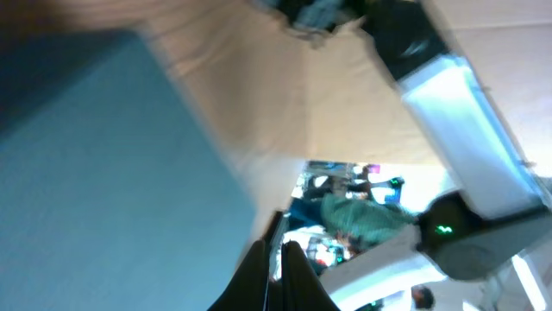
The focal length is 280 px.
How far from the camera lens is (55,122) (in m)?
0.11

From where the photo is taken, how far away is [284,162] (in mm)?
697

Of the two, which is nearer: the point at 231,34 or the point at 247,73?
the point at 231,34

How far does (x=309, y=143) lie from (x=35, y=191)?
86.2 cm

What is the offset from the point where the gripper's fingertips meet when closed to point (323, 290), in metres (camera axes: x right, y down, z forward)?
(0.011, -0.004, -0.033)

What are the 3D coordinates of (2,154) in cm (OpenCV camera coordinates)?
(-9.8, -0.1, 9.8)

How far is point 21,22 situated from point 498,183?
0.41 metres

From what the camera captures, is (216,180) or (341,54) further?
(341,54)

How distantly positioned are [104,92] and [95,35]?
0.04 meters

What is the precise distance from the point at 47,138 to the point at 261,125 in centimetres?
44.0

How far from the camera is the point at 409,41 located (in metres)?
0.24

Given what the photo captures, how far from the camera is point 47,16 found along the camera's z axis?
182 millimetres

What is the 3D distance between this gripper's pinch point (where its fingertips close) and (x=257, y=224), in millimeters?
478

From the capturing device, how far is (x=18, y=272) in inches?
4.15

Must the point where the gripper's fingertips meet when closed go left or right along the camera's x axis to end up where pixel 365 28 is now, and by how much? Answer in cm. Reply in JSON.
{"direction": "right", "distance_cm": 7.7}

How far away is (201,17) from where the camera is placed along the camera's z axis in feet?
1.11

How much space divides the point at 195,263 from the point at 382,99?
2.465 feet

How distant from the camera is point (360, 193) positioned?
249.6cm

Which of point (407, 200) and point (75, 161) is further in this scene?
point (407, 200)

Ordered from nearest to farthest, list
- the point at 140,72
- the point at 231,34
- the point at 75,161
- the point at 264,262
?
the point at 264,262, the point at 75,161, the point at 140,72, the point at 231,34

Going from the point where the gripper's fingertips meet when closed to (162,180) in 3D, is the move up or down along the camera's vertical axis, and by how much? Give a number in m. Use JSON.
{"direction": "up", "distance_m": 0.019}

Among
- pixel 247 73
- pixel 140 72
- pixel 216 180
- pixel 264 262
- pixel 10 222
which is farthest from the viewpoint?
pixel 247 73

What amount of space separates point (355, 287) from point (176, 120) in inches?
13.95

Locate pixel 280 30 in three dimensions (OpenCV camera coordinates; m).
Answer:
(0.005, -0.272, 0.607)

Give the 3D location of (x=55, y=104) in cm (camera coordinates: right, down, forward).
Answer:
(-9.1, -2.1, 11.3)

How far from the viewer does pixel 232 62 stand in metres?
0.42

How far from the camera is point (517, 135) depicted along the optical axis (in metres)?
0.76
